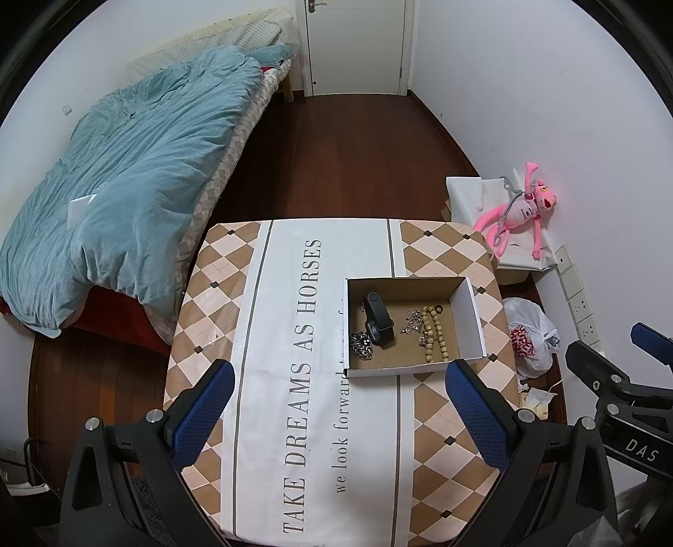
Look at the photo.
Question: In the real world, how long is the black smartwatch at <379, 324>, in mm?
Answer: In real life, the black smartwatch at <379, 324> is about 75 mm long.

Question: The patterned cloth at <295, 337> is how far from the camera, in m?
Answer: The patterned cloth at <295, 337> sits 0.374 m from the camera.

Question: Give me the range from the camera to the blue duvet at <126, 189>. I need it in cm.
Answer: Relative to the camera, the blue duvet at <126, 189> sits at a depth of 34.7 cm.

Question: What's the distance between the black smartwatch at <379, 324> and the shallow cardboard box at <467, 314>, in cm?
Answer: The actual distance between the black smartwatch at <379, 324> and the shallow cardboard box at <467, 314> is close to 12.9 cm.

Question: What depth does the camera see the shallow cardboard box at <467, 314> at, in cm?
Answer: Looking through the camera, the shallow cardboard box at <467, 314> is about 33.0 cm away.

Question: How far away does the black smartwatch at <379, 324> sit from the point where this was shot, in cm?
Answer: The depth of the black smartwatch at <379, 324> is 33.1 cm.

